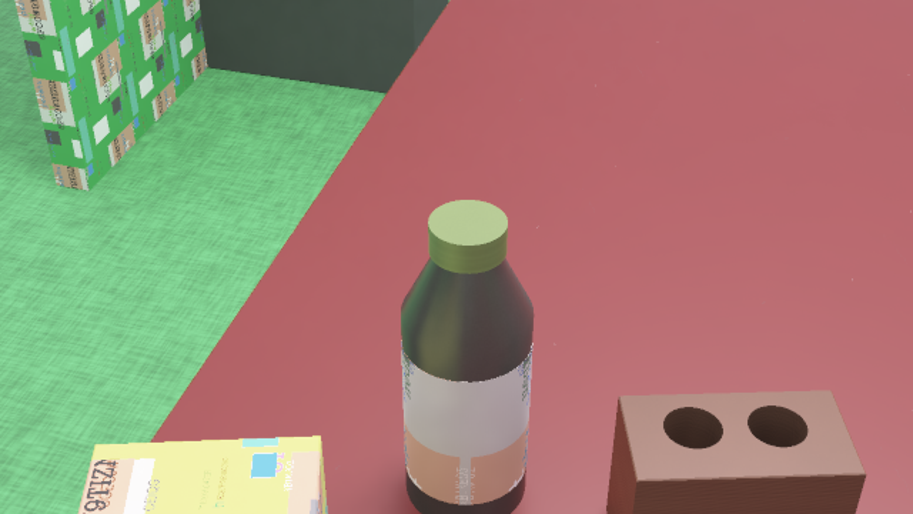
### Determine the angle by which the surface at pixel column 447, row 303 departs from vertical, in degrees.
About 26 deg.

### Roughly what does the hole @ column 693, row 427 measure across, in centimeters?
About 2.3 cm.

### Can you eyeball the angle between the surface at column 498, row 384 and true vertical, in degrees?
About 0 deg.

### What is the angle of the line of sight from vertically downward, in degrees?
About 53 deg.

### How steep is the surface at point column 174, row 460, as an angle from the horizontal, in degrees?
About 0 deg.

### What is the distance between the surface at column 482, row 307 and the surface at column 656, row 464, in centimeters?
About 8.8 cm.

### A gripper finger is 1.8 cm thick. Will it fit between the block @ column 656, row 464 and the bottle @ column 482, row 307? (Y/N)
Y.

